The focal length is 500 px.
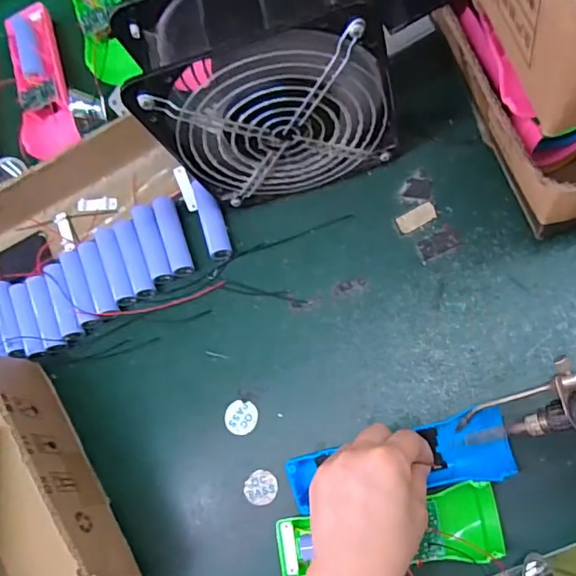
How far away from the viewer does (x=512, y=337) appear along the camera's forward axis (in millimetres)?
343

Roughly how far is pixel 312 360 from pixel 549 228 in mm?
195

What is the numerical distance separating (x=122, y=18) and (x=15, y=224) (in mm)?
236

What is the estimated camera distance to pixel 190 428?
0.407m

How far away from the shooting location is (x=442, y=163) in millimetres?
398

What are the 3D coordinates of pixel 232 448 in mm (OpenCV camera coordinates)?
(-43, 128, 390)

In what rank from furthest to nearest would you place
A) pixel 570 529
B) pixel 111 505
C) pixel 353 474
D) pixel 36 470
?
pixel 111 505 → pixel 36 470 → pixel 570 529 → pixel 353 474

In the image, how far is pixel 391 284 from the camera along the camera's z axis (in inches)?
15.12

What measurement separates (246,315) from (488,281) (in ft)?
0.629

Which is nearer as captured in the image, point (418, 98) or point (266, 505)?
point (266, 505)

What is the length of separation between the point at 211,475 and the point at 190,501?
0.091 ft

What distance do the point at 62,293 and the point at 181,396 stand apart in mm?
136

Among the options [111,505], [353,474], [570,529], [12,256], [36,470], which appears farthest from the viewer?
[12,256]

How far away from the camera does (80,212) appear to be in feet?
1.596

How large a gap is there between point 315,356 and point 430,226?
0.436ft

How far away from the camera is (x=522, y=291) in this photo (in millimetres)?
351

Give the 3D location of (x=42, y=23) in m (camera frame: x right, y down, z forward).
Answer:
(-0.222, -0.237, 0.559)

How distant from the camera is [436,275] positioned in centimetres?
37.4

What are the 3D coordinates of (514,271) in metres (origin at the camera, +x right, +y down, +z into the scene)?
(0.167, -0.011, 0.356)

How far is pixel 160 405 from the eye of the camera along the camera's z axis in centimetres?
42.1

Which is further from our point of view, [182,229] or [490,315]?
[182,229]

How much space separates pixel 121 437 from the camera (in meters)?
0.428

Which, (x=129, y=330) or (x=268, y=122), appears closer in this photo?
(x=268, y=122)
